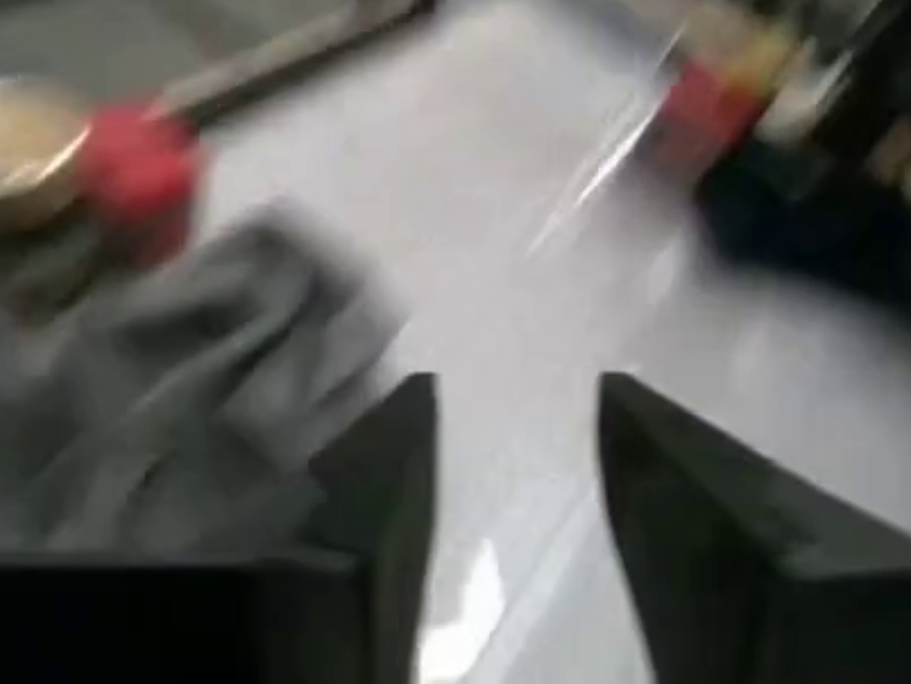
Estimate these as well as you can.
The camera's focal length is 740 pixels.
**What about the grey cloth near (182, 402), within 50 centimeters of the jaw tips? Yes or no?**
yes

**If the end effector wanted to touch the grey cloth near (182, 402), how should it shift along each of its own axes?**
left by 13.0 centimeters, down by 10.1 centimeters and forward by 18.3 centimeters

